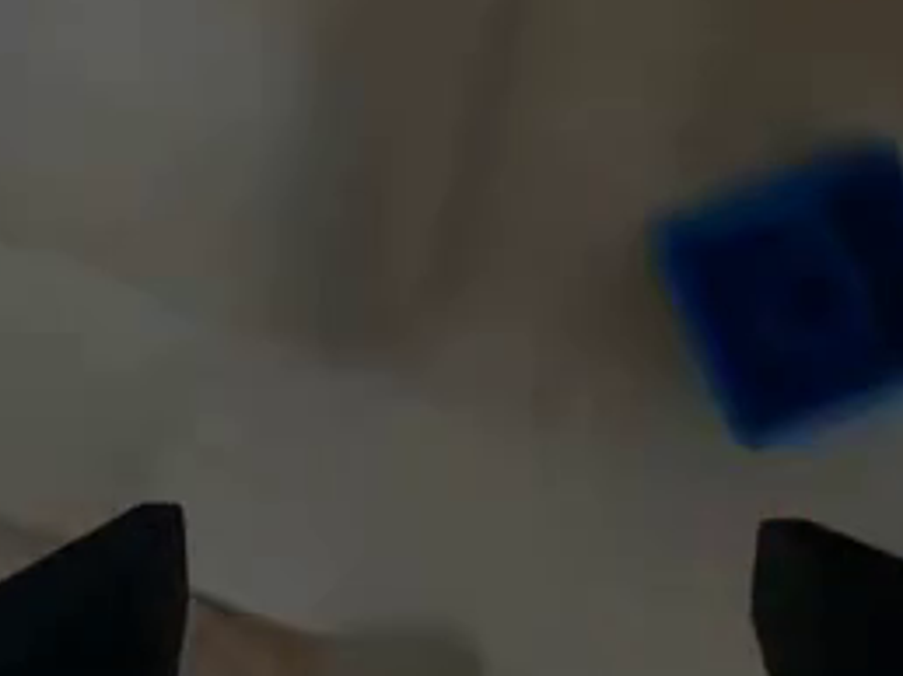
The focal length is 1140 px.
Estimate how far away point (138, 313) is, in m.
0.182
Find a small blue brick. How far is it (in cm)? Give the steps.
Pixel: (803, 278)
Endpoints: (766, 179), (857, 407)
Span in the image = sqrt((857 - 766)^2 + (407 - 179)^2) = 245 px
Physical span: about 3.2 cm
Depth = focal length * physical span / span in the image = 1140 * 3.2 / 245 = 14.9 cm
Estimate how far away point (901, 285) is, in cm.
14.6
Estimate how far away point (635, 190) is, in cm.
16.8
